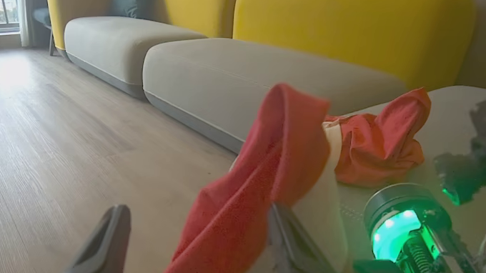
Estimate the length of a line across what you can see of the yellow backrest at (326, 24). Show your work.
Physical size ≈ 112.1 cm
Edge pixels: (235, 14), (469, 41)
Size in the image = √((469 − 235)² + (41 − 14)²) = 236 px
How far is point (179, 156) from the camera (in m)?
1.43
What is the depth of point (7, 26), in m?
3.40
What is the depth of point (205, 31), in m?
2.15
